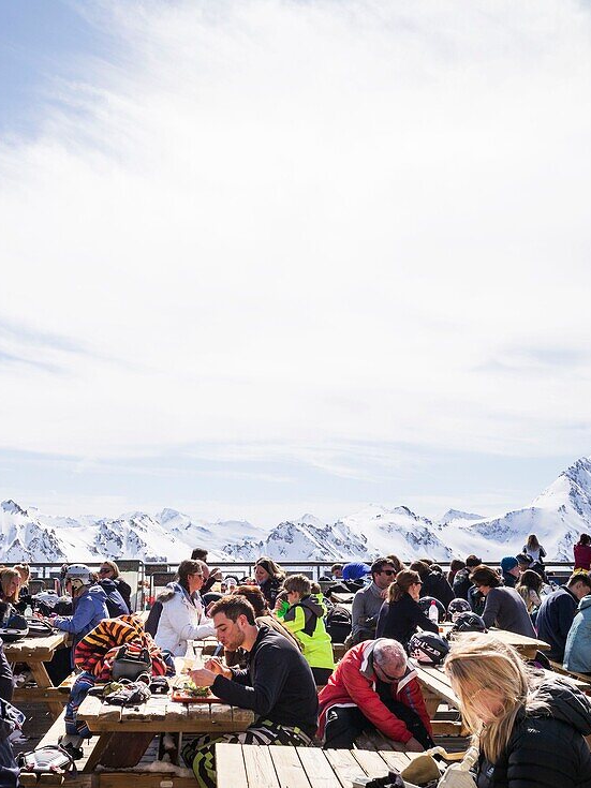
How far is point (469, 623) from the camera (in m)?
9.242
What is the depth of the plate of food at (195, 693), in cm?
553.9
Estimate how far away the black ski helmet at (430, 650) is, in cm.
768.8
